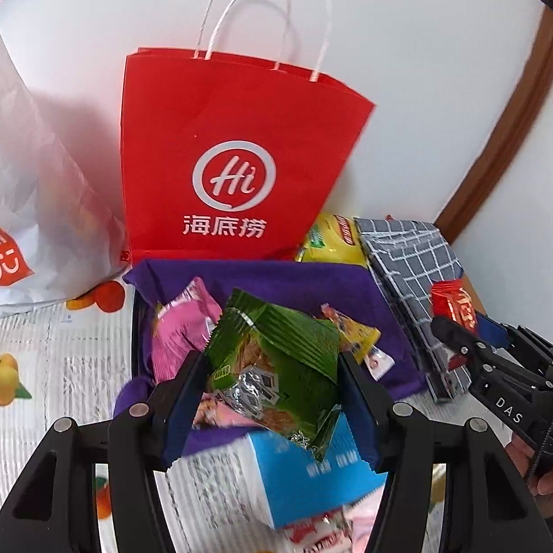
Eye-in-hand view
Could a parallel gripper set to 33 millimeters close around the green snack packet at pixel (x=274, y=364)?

No

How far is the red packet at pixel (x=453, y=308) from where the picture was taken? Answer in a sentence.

It's about 175 millimeters away.

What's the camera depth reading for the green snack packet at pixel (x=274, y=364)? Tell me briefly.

95 millimeters or so.

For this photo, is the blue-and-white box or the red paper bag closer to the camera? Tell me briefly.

The blue-and-white box.

